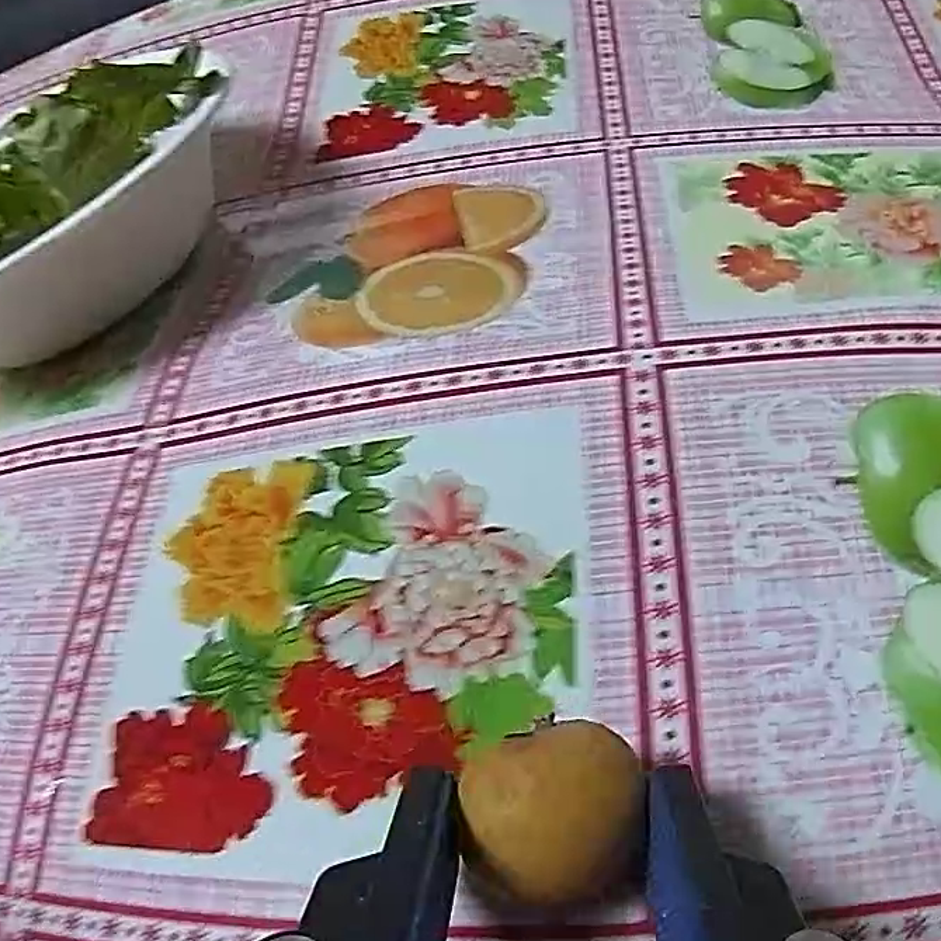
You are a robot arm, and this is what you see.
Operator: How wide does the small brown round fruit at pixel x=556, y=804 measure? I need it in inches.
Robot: 1.0
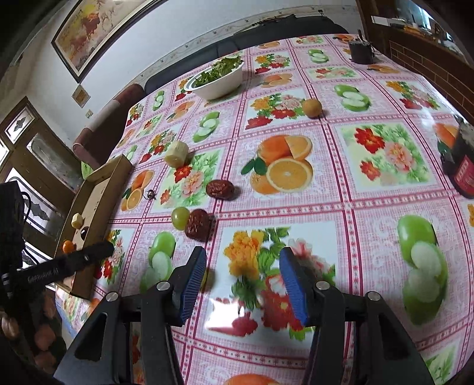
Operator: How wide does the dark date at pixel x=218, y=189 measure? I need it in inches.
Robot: 0.8
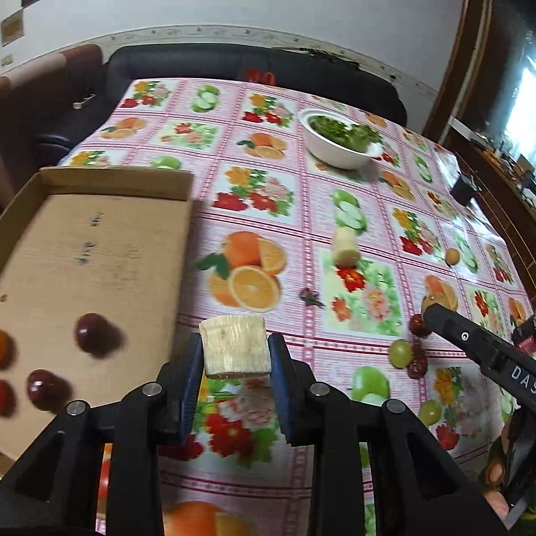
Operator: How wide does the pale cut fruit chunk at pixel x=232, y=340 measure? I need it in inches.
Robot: 1.1
